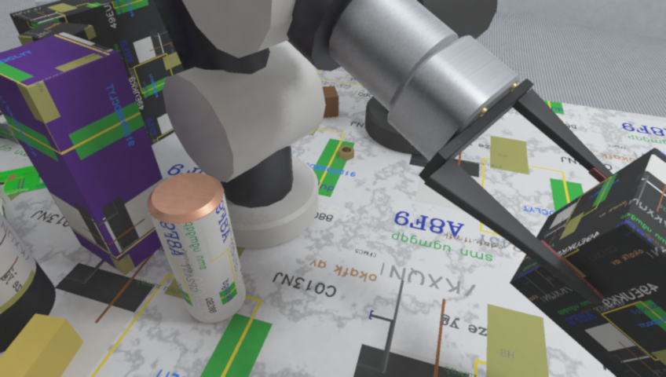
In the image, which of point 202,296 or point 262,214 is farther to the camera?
point 262,214

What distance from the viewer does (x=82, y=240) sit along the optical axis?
41.4 cm

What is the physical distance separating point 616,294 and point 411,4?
0.175 m

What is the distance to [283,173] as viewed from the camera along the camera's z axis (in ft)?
1.366

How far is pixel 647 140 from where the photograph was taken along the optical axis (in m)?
0.587

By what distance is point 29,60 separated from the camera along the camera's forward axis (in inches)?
11.73

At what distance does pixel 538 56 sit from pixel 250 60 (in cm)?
243.9

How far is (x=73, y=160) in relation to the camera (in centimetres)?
31.2

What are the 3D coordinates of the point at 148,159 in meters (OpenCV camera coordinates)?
(-0.168, -0.027, 0.372)

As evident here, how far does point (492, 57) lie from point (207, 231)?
0.214m

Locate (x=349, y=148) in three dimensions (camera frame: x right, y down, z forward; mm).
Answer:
(23, -53, 548)

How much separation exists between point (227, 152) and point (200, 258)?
9.0cm

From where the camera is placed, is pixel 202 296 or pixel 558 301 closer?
pixel 558 301

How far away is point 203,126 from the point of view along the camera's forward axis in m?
0.345

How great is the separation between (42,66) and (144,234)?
17.3cm

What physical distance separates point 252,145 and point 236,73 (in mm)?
61

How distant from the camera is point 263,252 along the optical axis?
423mm

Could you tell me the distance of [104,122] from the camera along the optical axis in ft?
1.058

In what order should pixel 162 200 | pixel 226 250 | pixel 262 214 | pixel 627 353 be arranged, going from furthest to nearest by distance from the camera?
pixel 262 214 > pixel 226 250 > pixel 162 200 > pixel 627 353

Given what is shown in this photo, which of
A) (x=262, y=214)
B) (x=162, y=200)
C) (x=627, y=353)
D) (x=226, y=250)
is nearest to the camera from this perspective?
(x=627, y=353)

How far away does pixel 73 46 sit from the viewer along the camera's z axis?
31.7 centimetres

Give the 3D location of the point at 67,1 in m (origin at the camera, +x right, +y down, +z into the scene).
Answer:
(-0.293, -0.206, 0.449)

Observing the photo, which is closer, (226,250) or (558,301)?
(558,301)
